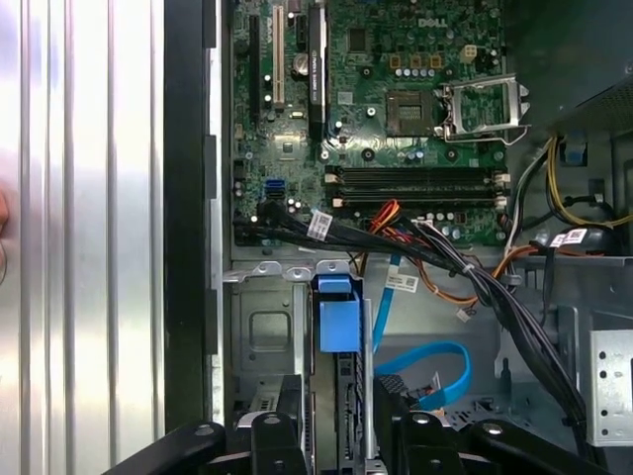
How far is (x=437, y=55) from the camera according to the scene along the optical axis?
34.6 centimetres

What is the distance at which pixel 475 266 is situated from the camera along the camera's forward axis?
11.43 inches

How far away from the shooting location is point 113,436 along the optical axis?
0.36 m

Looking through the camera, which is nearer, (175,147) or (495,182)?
(175,147)

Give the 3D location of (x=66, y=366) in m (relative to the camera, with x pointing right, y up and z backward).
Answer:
(-0.227, -0.115, -0.357)

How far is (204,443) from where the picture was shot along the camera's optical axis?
9.9 centimetres

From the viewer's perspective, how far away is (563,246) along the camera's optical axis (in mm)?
275

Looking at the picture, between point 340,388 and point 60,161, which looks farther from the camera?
point 60,161

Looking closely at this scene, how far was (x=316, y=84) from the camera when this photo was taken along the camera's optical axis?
0.28 metres

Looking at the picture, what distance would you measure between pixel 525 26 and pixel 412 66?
99 millimetres

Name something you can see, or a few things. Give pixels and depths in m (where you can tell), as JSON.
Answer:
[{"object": "cage walls", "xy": [258, 335], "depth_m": 0.357}, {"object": "loose blue flat cable", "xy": [464, 368]}]

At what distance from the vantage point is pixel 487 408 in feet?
1.15

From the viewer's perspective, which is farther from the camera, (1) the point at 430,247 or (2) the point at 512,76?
(2) the point at 512,76

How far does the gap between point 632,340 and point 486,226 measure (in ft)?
0.53

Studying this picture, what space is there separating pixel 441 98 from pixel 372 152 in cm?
8.0

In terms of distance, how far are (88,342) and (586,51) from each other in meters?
0.46

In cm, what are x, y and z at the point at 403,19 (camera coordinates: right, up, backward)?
(8.1, 20.3, -35.5)

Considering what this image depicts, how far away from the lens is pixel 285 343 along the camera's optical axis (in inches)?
14.09
